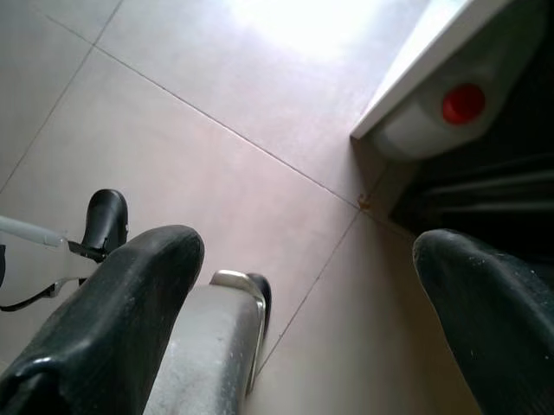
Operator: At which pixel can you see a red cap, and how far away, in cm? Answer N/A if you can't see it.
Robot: (465, 104), 42.1 centimetres
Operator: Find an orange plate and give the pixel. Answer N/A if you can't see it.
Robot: N/A
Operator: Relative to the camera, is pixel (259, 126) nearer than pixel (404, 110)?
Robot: No
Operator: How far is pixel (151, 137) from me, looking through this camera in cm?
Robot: Approximately 64.3 centimetres
